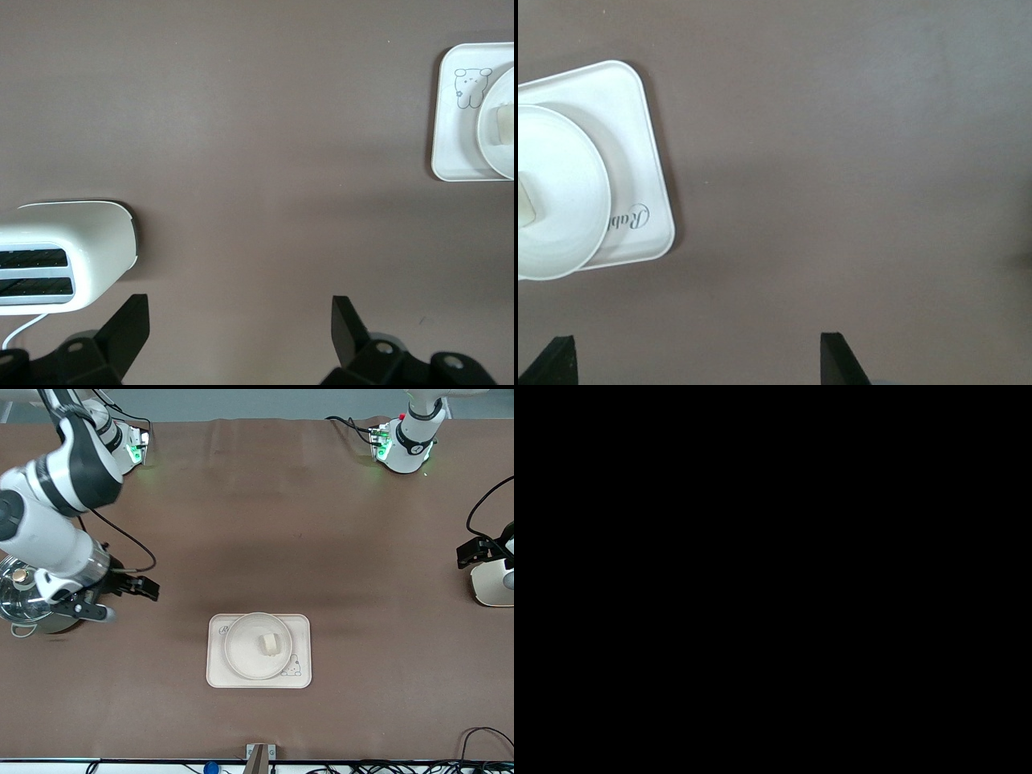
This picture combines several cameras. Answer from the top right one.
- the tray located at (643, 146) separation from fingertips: 0.313 m
